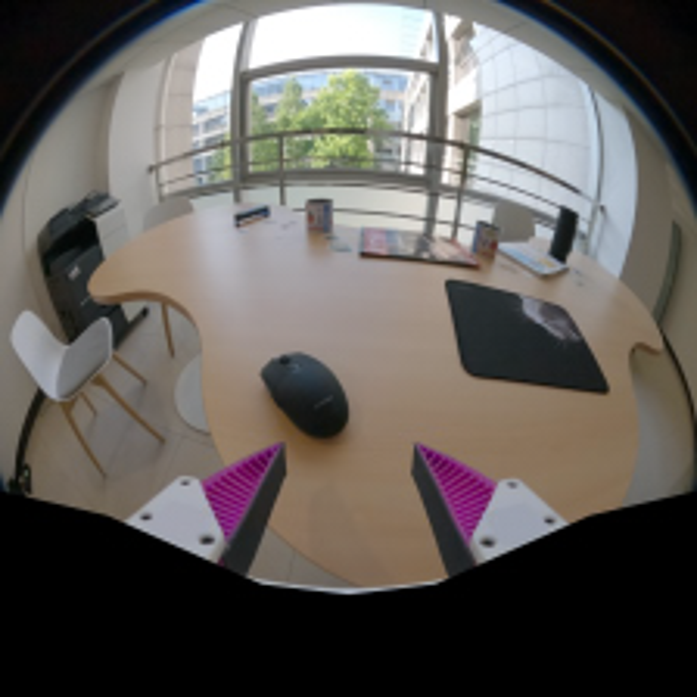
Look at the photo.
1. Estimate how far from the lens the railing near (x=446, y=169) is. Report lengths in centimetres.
152.7 cm
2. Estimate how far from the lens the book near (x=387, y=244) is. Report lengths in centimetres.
59.9 cm
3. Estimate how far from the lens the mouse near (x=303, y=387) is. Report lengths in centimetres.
24.2 cm
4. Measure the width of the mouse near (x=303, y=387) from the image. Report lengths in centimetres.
5.9 cm
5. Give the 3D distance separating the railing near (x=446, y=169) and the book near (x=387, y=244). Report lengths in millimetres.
1501 mm
